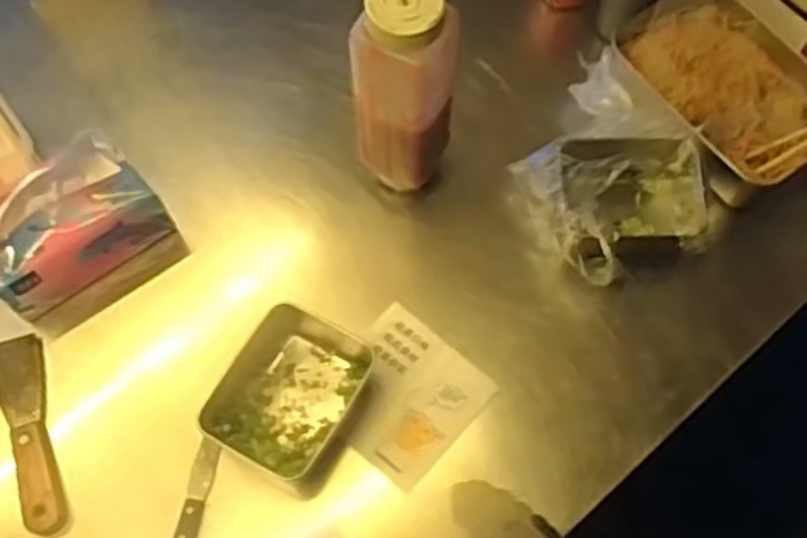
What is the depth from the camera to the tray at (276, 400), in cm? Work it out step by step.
Edge pixels: (335, 325), (251, 464)
Actual size across the line of sight ≈ 14.4 cm
Apparent size = √((335 - 251)² + (464 - 325)²) = 162 px
Focal length ≈ 800 px
Depth = focal length × actual size / apparent size = 800 × 14.4 / 162 = 71.1 cm
